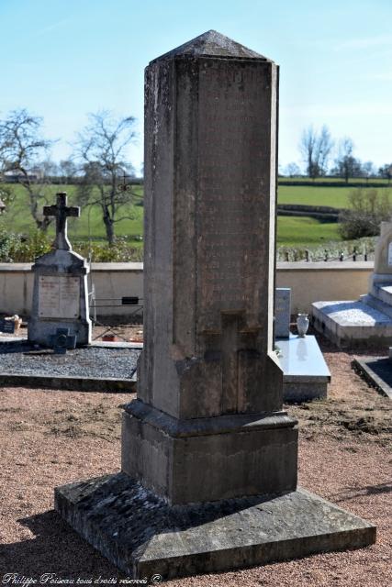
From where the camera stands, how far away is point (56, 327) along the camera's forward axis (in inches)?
551

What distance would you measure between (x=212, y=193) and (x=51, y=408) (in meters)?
4.96

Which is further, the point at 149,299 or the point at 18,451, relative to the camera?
the point at 18,451

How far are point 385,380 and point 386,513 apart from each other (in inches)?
224

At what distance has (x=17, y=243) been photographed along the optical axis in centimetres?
2091

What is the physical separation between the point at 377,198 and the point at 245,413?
35395 millimetres

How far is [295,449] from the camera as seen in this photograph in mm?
5758

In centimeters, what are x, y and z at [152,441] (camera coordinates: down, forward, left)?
(96, 566, 28)

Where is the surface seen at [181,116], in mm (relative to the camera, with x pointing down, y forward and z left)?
(-1074, 5312, 89)

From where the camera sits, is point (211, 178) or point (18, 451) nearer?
point (211, 178)

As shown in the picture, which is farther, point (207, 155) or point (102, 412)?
point (102, 412)

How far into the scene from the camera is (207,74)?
532cm

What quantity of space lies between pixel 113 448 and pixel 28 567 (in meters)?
2.75

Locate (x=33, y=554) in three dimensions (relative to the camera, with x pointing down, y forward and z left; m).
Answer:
(1.60, 5.35, 0.99)

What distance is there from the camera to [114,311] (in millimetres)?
17625

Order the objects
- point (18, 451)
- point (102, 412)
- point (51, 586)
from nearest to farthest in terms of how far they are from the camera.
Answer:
point (51, 586), point (18, 451), point (102, 412)

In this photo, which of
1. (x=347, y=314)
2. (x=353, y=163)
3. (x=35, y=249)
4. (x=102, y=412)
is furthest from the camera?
(x=353, y=163)

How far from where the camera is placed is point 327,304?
16984 millimetres

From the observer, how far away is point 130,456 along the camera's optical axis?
5961 millimetres

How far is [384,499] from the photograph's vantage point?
6.51 m

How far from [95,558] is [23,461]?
226 cm

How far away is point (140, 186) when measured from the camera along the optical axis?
4144 cm

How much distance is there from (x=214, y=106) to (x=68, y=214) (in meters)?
9.10
